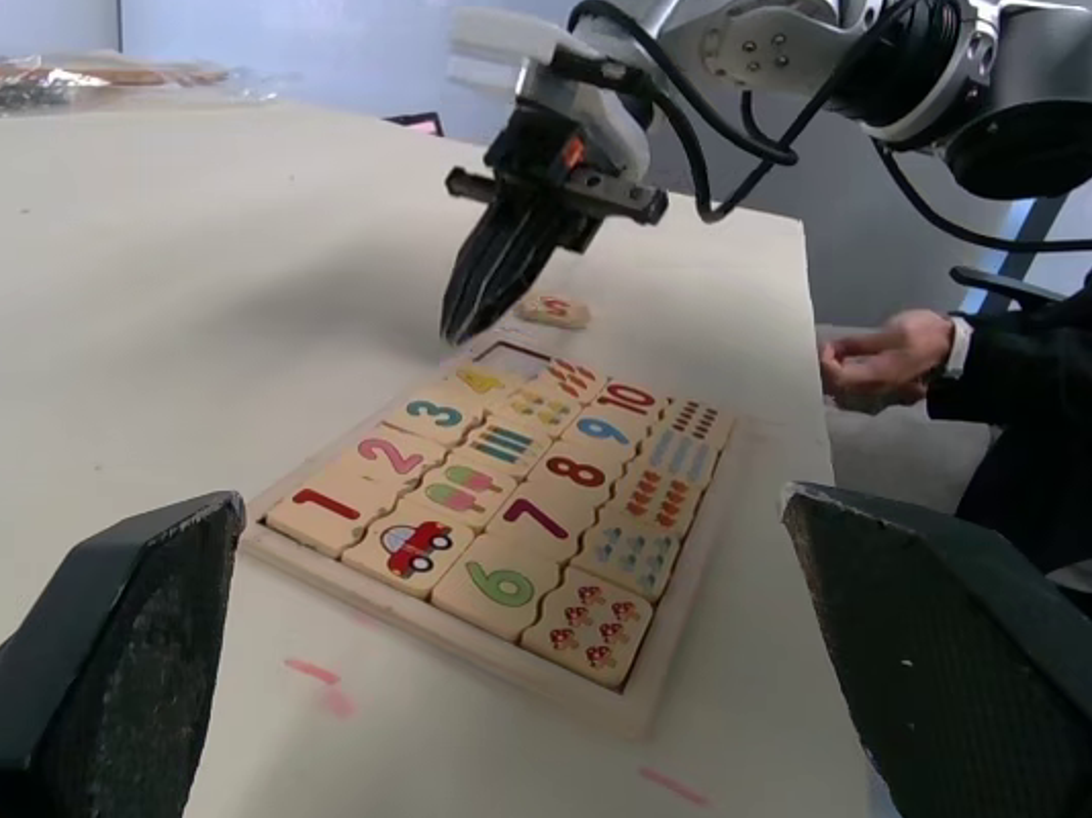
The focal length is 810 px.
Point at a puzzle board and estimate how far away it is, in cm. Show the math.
Pixel: (518, 514)
Opposite edges: (327, 448), (698, 581)
Apparent span = sqrt((698 - 327)^2 + (581 - 448)^2) = 394 px
Physical span: about 13.1 cm
Distance from the camera = focal length * physical span / apparent span = 810 * 13.1 / 394 = 26.9 cm
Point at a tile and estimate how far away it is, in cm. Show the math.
Pixel: (495, 589)
Opposite edges: (459, 566), (539, 606)
Apparent span = sqrt((539 - 459)^2 + (606 - 566)^2) = 89 px
Physical span: about 2.6 cm
Distance from the camera = focal length * physical span / apparent span = 810 * 2.6 / 89 = 23.7 cm
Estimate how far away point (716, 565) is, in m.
0.262
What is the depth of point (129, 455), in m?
0.260
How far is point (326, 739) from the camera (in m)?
0.180
